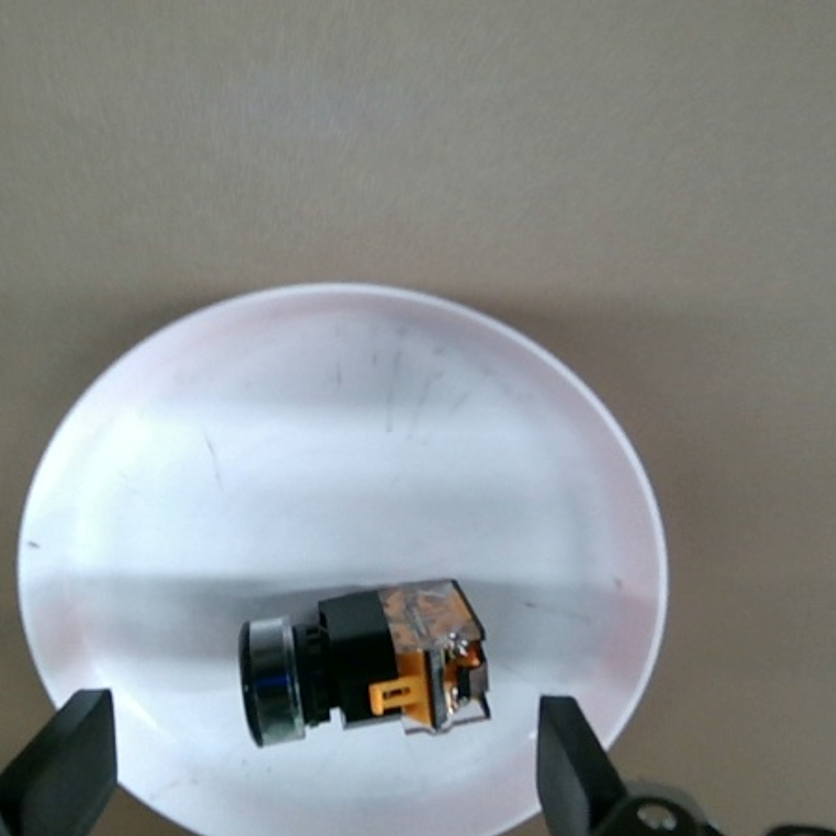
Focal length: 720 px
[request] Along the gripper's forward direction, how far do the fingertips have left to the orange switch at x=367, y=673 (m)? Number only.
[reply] 0.029
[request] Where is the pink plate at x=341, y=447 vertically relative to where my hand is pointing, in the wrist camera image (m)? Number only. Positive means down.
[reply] -0.055
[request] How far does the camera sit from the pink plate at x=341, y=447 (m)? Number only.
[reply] 0.211
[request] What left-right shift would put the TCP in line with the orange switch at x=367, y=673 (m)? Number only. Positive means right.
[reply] 0.008
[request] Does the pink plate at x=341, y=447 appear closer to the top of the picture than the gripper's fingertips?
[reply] yes
